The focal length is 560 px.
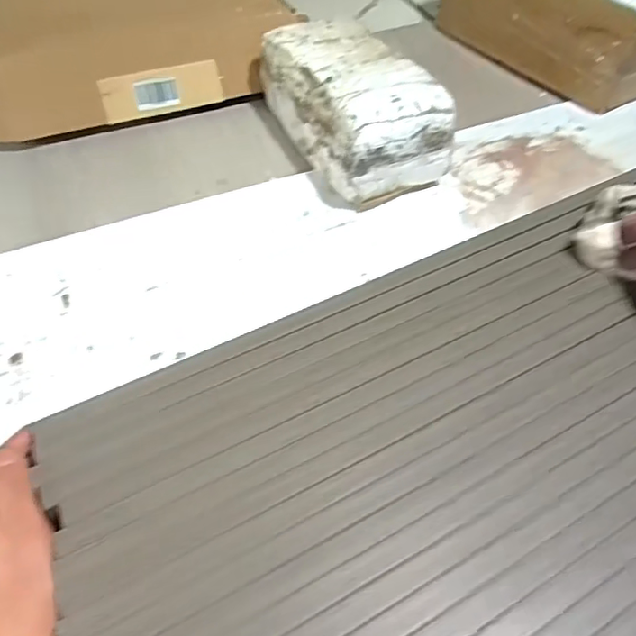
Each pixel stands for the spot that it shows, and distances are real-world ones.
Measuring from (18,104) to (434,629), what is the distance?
2.138 ft

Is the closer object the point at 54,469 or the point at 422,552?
the point at 422,552

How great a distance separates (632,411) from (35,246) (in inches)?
20.73

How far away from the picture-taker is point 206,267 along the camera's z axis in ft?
1.733

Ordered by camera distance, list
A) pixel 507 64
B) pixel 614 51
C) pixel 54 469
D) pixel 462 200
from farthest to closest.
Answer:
pixel 507 64
pixel 614 51
pixel 462 200
pixel 54 469

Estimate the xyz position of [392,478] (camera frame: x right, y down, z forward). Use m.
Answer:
(0.043, 0.094, 0.324)

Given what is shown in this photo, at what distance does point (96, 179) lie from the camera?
0.612 meters

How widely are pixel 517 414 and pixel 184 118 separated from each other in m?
0.543

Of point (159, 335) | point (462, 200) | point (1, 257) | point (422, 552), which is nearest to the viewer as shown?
point (422, 552)

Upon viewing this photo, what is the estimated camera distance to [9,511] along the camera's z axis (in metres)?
0.301

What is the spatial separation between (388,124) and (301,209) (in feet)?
0.410

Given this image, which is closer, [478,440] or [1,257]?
[478,440]

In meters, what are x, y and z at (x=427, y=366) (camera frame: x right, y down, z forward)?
(0.075, 0.033, 0.379)

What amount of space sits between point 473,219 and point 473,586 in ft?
1.308

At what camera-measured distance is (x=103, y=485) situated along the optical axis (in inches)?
12.82

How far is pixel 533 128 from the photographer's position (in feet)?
2.318

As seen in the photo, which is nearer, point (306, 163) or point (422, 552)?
point (422, 552)

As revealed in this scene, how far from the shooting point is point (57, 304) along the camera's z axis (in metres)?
0.490

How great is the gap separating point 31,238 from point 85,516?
0.344 m

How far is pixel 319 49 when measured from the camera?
59.4 cm

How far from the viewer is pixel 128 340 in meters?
0.471

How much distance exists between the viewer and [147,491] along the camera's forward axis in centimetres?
32.7

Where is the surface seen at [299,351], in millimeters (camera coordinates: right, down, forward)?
(-13, 24, 388)
